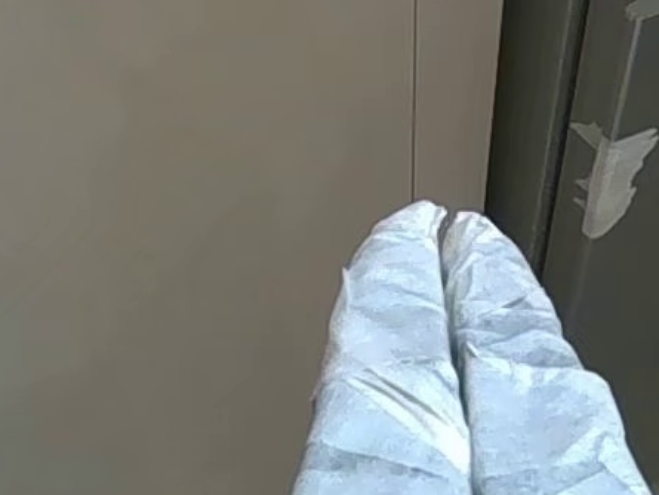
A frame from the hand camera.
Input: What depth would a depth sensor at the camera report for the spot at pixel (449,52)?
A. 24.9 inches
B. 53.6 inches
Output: A
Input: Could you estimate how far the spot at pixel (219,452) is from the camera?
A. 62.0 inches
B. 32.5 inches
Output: B
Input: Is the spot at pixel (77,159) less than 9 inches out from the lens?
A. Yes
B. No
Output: B
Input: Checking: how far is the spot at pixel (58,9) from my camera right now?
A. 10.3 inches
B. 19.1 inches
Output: B
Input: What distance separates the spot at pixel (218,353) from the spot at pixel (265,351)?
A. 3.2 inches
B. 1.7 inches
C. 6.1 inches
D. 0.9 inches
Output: B
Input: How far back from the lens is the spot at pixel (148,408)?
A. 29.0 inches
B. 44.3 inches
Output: A
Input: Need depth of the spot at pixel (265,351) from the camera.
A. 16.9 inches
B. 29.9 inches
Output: B
